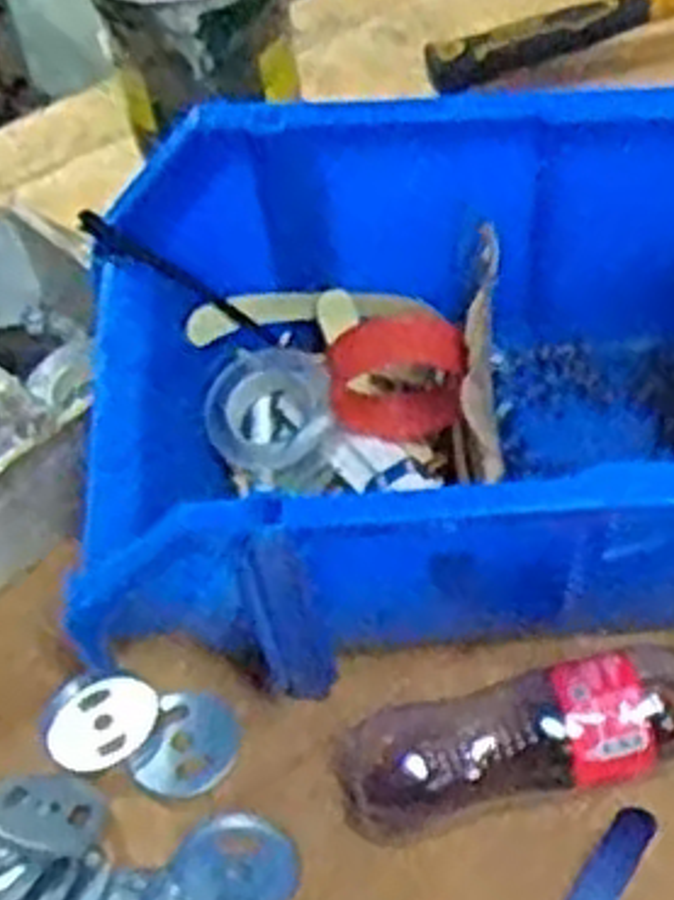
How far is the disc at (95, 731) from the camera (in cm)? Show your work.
Endpoints: (46, 725), (156, 724)
True size ≈ 4.9 cm
Size in pixels = √((156 − 46)² + (725 − 724)²) = 110 px
Focal length ≈ 1470 px
Distance = focal length × true size ÷ size in pixels = 1470 × 4.9 ÷ 110 = 65.5 cm
